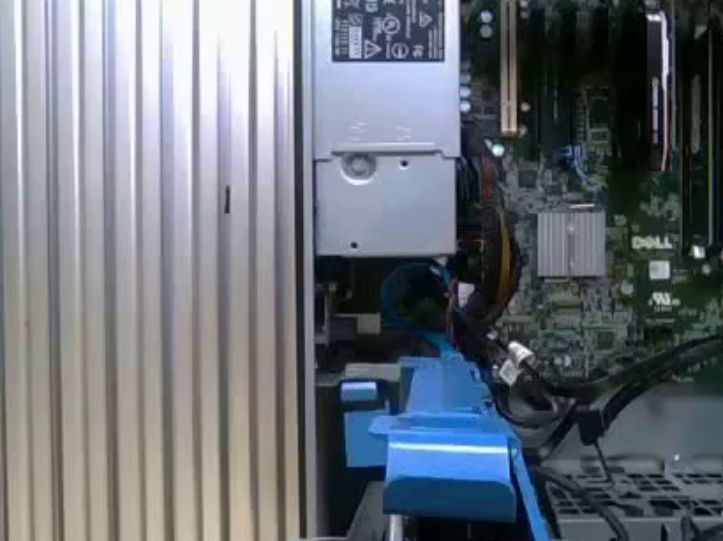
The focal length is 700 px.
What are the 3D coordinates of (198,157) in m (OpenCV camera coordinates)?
(-0.112, -0.077, 0.484)

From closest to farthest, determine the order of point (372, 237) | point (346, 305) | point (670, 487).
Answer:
point (372, 237), point (346, 305), point (670, 487)

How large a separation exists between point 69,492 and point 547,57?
1.425ft

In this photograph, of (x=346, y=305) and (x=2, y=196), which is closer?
(x=346, y=305)

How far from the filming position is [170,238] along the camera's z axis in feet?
1.584

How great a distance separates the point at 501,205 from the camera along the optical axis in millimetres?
381

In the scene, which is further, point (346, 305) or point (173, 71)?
point (173, 71)

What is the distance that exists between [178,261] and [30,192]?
0.112 m

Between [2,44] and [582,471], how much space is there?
0.490 m

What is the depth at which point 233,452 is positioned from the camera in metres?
0.482

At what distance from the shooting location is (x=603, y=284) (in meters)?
0.451

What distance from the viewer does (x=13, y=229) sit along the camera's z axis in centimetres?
48.3

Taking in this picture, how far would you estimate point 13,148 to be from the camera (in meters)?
0.484

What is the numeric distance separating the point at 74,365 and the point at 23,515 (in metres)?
0.112

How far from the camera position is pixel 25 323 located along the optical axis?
483 millimetres

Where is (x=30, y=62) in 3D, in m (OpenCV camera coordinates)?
(-0.226, -0.142, 0.485)

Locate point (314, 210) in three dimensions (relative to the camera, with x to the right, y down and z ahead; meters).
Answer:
(-0.021, -0.026, 0.312)

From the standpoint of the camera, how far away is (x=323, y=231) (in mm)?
312

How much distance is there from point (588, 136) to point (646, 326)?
0.130 metres

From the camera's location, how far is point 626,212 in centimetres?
44.9

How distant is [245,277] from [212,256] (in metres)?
0.027

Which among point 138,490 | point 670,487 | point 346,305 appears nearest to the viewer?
point 346,305
